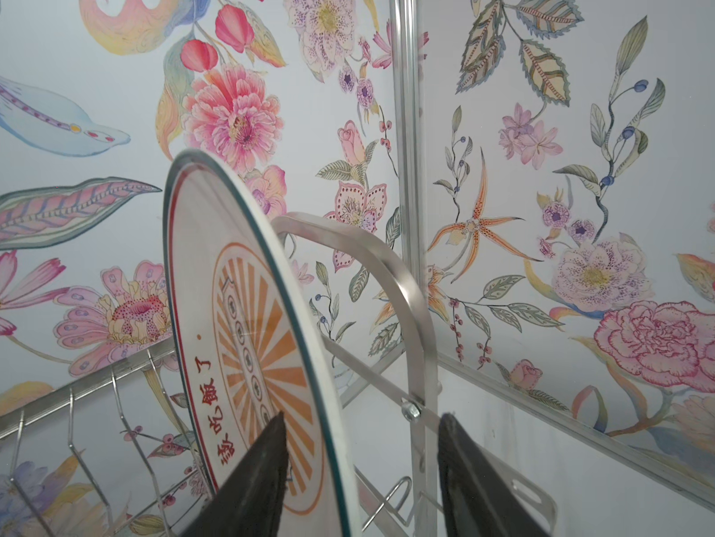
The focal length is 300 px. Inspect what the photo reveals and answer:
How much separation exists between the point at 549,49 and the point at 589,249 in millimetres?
267

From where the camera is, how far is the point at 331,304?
1.909ft

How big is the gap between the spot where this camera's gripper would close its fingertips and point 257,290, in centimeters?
7.4

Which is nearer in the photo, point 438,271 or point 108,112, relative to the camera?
point 108,112

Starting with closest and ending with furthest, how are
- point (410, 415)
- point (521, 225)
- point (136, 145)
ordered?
point (410, 415) < point (136, 145) < point (521, 225)

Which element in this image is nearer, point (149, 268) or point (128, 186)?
point (128, 186)

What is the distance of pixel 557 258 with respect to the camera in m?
0.48

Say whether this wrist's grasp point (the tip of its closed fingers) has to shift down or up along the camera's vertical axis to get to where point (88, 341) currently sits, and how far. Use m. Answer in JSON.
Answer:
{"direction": "down", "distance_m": 0.027}

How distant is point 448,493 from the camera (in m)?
0.09

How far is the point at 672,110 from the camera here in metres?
0.33

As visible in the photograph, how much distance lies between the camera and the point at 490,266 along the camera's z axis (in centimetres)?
56.6

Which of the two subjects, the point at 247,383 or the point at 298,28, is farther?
the point at 298,28

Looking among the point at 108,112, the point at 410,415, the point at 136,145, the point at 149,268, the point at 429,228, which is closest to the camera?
the point at 410,415

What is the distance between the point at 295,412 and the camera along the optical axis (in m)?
0.13

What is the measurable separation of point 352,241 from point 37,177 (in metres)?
0.33

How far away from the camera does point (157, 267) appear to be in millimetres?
370

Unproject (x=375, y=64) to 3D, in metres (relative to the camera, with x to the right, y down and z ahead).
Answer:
(0.031, -0.326, 0.507)

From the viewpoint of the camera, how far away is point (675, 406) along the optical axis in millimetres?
431

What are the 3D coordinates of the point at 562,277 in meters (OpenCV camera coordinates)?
(0.332, 0.013, 0.481)

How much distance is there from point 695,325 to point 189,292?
582mm

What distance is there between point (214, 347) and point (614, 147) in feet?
1.65

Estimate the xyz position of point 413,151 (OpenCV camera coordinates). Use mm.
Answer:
(110, -213, 579)

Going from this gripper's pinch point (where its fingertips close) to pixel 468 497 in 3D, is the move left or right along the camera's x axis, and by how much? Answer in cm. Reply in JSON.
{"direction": "right", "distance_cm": 2.5}

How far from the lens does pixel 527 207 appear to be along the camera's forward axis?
1.581 ft

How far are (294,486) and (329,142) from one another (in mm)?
448

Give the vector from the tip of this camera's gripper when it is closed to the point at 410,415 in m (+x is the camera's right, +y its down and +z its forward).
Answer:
(0.028, 0.027, 0.071)
